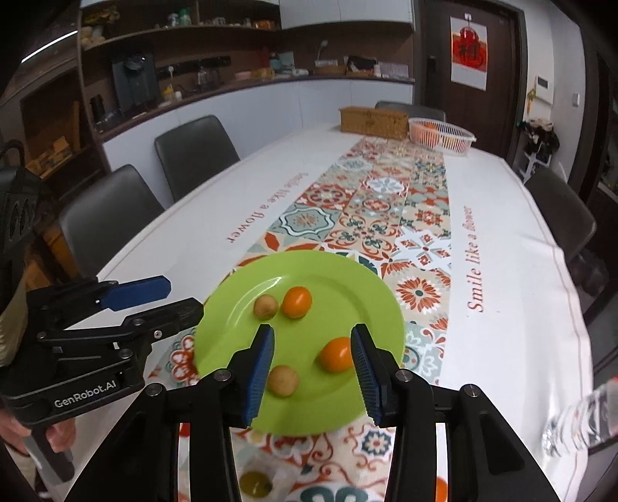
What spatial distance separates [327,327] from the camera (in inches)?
9.60

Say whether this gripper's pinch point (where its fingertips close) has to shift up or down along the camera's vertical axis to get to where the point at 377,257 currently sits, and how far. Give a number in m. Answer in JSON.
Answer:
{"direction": "up", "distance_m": 0.048}

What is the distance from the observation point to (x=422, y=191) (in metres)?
0.45

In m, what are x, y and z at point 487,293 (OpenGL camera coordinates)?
(0.238, -0.037, -0.259)

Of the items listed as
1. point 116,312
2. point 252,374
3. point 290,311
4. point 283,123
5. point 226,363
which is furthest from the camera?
point 283,123

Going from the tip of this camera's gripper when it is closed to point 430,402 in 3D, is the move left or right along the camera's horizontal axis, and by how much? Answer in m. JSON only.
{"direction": "right", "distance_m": 0.036}

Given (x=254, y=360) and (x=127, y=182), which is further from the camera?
(x=127, y=182)

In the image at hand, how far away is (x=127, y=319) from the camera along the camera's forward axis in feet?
0.31

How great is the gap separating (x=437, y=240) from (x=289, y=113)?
5.379ft

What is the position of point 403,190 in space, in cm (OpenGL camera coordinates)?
(18.8, 15.8, -45.5)

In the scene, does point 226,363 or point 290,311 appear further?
point 290,311

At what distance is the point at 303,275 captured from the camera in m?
0.29

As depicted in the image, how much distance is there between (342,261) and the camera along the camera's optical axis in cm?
28.9

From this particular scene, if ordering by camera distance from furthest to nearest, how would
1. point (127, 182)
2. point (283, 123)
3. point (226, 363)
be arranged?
point (283, 123) → point (127, 182) → point (226, 363)

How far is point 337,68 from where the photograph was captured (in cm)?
139.3

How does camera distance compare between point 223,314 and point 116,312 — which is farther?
point 116,312

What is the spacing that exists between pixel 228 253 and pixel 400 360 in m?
0.28

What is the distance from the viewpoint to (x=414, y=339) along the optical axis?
0.23m

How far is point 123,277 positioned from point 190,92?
1.43 m

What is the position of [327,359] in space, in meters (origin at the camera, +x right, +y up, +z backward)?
(0.013, -0.082, -0.198)

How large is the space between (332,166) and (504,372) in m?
0.55

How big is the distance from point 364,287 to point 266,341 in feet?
0.58

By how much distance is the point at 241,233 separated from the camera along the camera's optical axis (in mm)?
382

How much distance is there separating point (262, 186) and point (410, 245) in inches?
13.40

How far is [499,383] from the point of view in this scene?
174 millimetres

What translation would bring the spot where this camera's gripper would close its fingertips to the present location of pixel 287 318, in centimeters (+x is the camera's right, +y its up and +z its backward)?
(-2.9, -2.1, -12.5)

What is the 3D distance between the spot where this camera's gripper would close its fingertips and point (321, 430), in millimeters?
99
